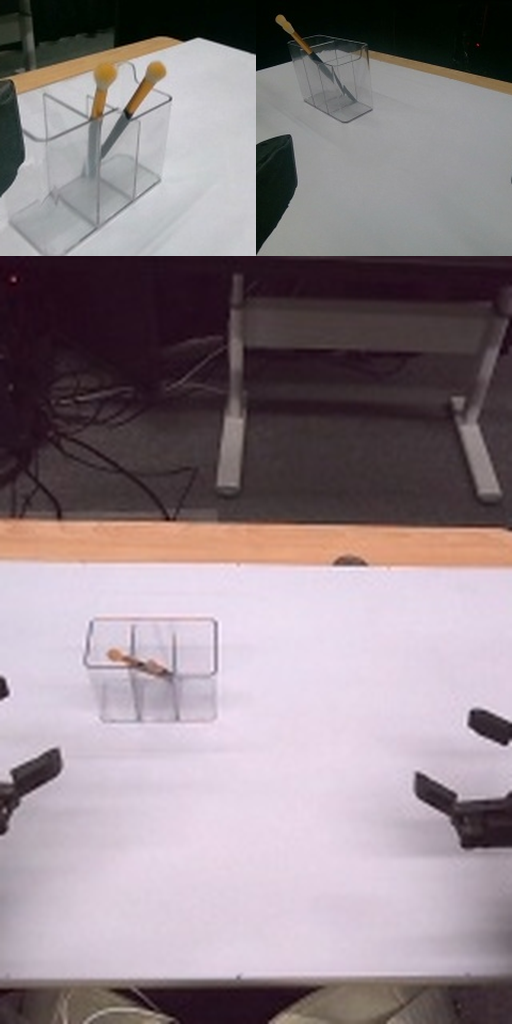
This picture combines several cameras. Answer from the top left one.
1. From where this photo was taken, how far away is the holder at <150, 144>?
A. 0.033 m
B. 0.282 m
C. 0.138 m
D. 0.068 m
B.
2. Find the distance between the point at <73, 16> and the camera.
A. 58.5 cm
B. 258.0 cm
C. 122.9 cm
B.
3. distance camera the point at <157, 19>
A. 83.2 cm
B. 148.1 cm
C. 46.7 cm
B.
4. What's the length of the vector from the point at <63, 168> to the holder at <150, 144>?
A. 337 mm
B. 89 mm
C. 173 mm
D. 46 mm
B.
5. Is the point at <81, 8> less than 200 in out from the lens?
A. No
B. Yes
B.
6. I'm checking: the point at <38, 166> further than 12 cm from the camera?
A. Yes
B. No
A.
